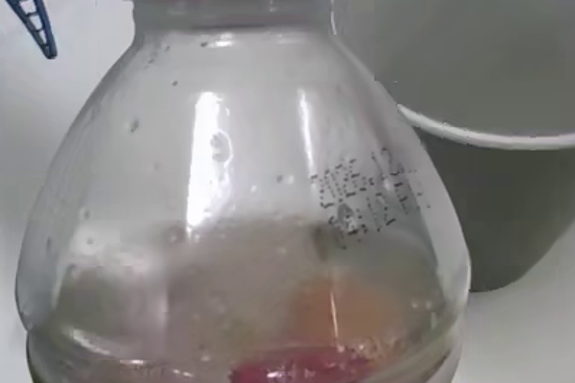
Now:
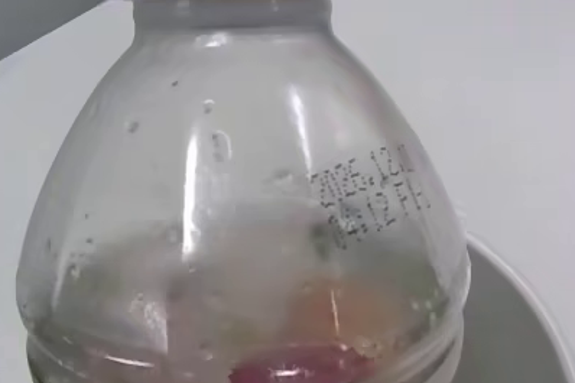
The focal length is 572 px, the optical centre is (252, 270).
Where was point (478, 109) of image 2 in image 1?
out of view
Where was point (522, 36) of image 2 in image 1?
out of view
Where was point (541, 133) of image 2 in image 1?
out of view
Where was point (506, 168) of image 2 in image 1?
out of view
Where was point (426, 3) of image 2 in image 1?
out of view
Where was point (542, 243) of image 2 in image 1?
out of view
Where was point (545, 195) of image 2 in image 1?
out of view
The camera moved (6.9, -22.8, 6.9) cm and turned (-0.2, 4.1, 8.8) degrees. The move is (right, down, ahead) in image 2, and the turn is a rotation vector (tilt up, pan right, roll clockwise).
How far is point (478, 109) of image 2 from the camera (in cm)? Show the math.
In image 1: out of view, so can't triangulate
Depth by eye ≈ 56.2 cm
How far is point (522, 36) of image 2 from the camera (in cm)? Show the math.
In image 1: out of view, so can't triangulate
Depth by eye ≈ 59.2 cm
